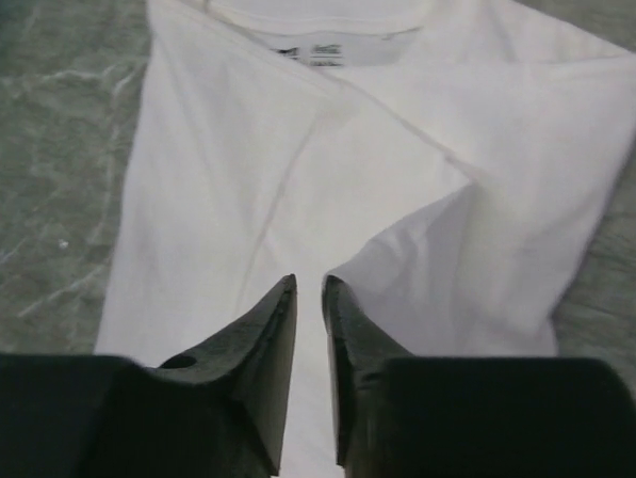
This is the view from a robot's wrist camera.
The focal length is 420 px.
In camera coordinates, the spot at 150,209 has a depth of 274 millimeters.
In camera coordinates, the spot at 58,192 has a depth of 303 millimeters.
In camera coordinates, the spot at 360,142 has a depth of 246 millimeters.
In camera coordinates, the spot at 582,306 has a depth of 218 millimeters.
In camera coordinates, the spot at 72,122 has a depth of 300 millimeters.
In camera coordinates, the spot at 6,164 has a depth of 315 millimeters.
